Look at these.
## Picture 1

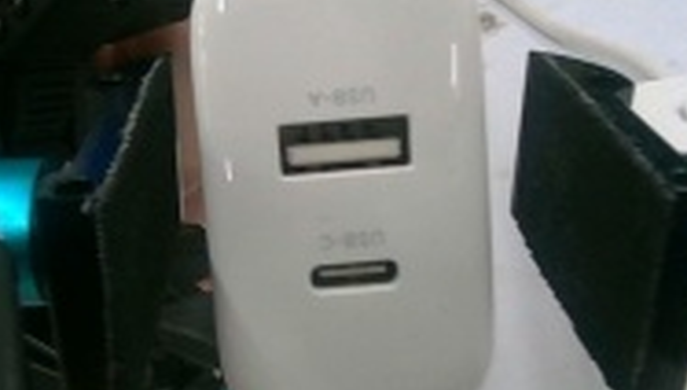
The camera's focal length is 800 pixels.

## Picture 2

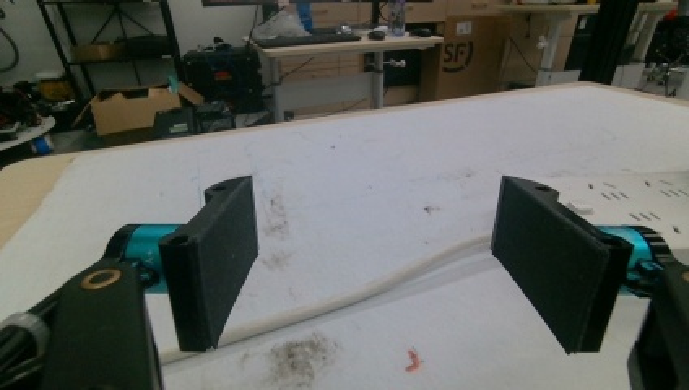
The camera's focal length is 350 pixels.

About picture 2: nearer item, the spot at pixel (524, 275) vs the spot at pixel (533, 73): spot at pixel (524, 275)
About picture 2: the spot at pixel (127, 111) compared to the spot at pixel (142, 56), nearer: spot at pixel (127, 111)
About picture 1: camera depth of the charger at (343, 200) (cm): 8.7
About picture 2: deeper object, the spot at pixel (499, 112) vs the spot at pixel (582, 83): spot at pixel (582, 83)
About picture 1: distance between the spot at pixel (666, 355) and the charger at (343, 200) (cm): 3.7
